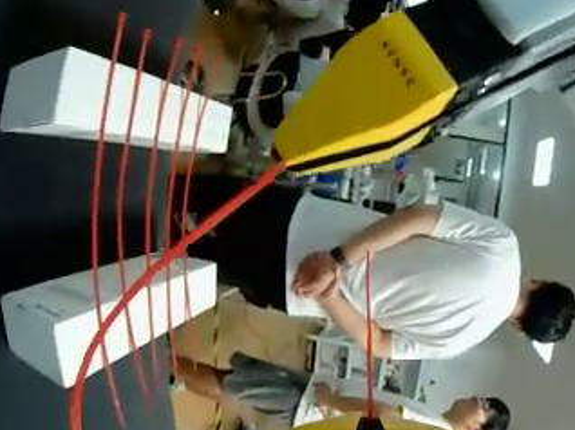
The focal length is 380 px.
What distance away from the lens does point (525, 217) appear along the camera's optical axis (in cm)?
429.0

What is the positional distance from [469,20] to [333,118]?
0.144ft

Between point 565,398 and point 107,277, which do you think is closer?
point 107,277

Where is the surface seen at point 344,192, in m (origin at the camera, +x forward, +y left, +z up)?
(1.931, -0.288, 0.116)

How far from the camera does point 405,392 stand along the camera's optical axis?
4330 millimetres

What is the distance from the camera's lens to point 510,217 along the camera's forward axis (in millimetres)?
4914

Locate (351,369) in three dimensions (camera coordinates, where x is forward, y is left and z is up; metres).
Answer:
(4.242, -0.721, -1.843)

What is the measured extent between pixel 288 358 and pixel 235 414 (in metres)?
1.19

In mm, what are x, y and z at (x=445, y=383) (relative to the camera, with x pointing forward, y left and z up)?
(4341, -2019, -2230)

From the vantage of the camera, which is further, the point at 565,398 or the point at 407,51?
the point at 565,398

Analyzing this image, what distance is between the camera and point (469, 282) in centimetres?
87.5

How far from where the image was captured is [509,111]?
481.1 cm

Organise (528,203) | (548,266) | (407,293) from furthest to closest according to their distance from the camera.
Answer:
(528,203)
(548,266)
(407,293)

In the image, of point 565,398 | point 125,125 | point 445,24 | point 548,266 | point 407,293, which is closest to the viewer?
point 445,24

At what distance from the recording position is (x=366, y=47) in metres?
0.09

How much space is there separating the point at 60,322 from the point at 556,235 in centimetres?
409.7

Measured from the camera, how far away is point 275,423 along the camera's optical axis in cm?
346.0

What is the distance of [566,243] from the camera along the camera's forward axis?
112.63 inches

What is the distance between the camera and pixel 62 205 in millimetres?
382

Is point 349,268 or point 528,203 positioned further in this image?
point 528,203

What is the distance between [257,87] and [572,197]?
319.8 cm

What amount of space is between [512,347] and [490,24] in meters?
4.91

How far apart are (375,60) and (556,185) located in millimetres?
4361
